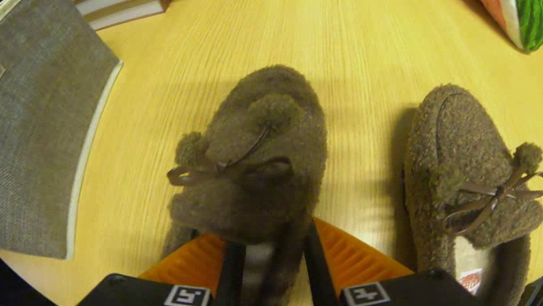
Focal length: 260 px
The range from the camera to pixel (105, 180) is 8.2 inches.
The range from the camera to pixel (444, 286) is 2.4 inches.
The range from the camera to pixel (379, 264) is 3.6 inches.
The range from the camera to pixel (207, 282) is 3.4 inches.
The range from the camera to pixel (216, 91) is 9.1 inches.
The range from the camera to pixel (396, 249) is 6.2 inches.
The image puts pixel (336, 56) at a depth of 9.2 inches.
